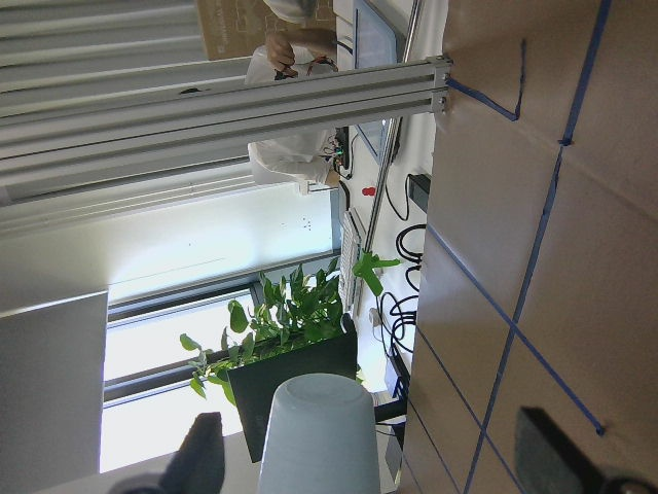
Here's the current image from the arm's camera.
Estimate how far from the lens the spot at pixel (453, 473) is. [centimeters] 91.7
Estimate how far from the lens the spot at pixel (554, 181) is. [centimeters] 47.5
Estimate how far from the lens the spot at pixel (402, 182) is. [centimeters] 102.4
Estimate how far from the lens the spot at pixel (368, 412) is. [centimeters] 27.1
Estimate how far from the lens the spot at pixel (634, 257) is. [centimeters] 40.5
